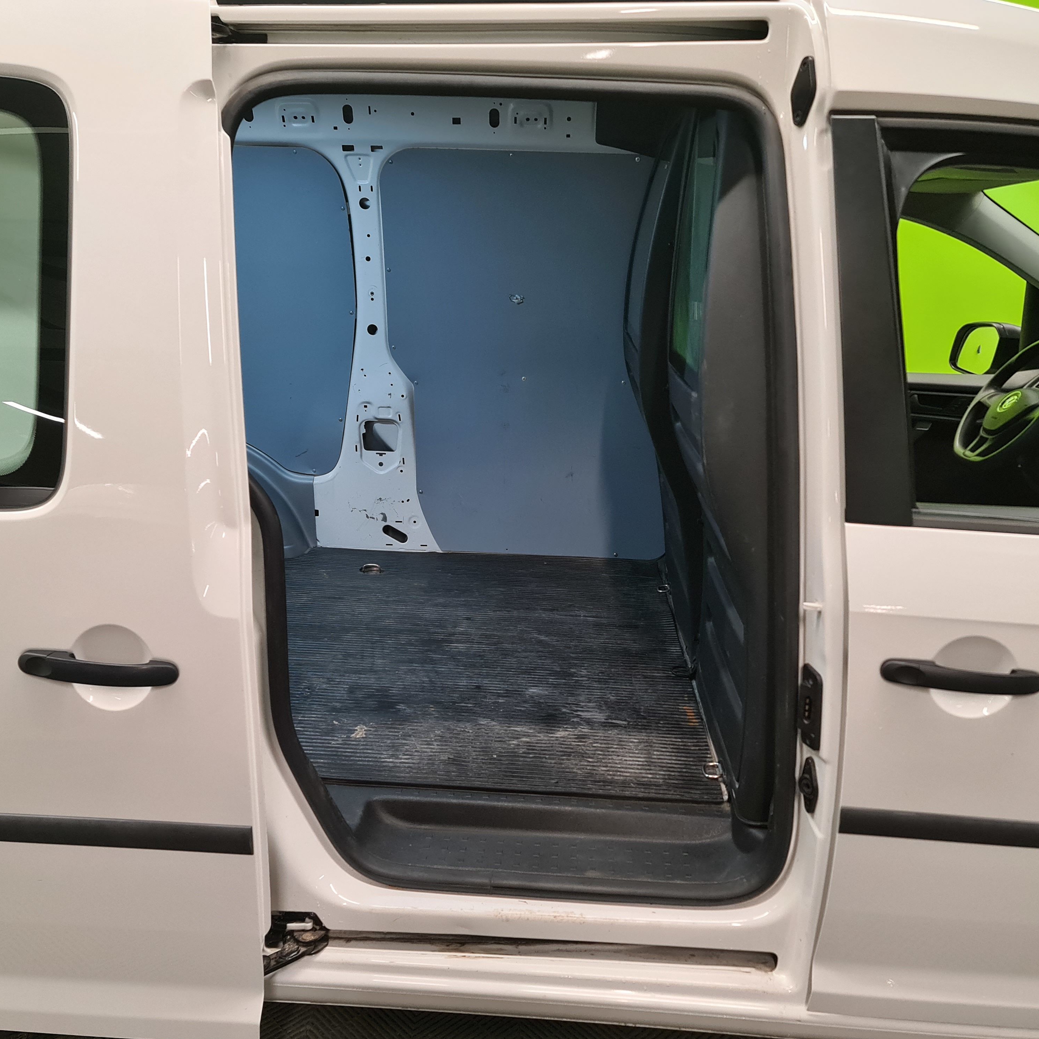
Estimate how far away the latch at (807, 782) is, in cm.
136.5
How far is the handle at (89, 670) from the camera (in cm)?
119.1
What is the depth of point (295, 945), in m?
1.420
